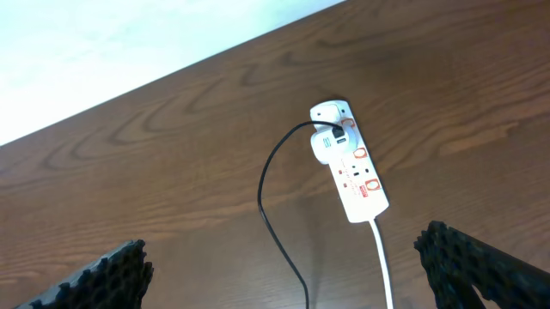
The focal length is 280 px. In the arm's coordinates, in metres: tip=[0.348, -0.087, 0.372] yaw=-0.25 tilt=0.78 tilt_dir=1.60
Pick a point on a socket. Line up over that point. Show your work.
Socket: pixel (352, 172)
Spot straight below the gripper: (334, 246)
Gap right in the picture ≈ 0.037 m
Gap up in the picture ≈ 0.115 m
Picture right, in the arm's axes = (cos(yaw), sin(yaw)) = (cos(-0.25), sin(-0.25)) = (0.969, -0.247)
Picture up, in the arm's axes = (-sin(yaw), cos(yaw)) = (0.247, 0.969)
Move = gap right × picture right + gap up × picture up = 0.037 × (0.969, -0.247) + 0.115 × (0.247, 0.969) = (0.064, 0.102) m
Goal = tip + move = (0.348, -0.087) + (0.064, 0.102) = (0.412, 0.015) m
Length of the move = √(0.064² + 0.102²) = 0.120 m
Lined up before moving (within 0.02 m)? 0.120 ≥ 0.02, so no
